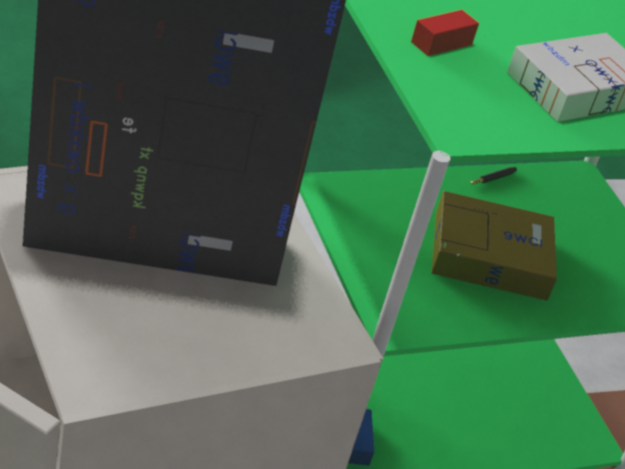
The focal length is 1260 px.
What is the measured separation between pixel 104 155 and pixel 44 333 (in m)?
0.13

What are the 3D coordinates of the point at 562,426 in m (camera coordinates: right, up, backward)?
(0.238, -0.183, -1.198)

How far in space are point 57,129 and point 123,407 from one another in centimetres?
18.9

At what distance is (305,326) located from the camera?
2.943 feet

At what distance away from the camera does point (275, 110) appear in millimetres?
820

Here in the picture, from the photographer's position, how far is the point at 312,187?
1.09m

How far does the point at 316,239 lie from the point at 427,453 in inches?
21.51

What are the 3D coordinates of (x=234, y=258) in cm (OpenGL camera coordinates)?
(-5.6, -1.7, -90.4)

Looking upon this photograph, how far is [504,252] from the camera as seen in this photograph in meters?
1.03

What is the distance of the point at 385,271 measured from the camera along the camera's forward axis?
1.03 m

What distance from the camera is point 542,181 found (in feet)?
3.82

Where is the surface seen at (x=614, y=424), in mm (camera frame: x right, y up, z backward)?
(354, -223, -1474)

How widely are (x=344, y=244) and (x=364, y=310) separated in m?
0.08

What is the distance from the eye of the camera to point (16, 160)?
288.1 centimetres

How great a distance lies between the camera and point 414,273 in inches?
40.61

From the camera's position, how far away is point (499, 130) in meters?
0.87
